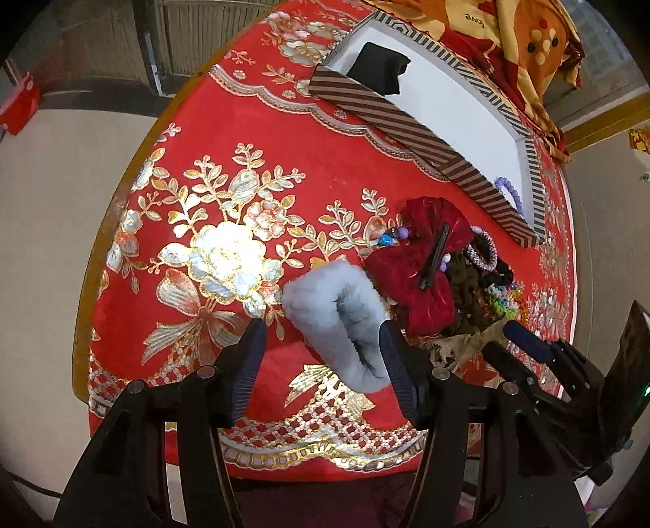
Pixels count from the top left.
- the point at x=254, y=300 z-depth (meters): 0.157
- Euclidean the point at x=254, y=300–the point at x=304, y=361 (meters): 0.054
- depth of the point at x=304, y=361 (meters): 0.162
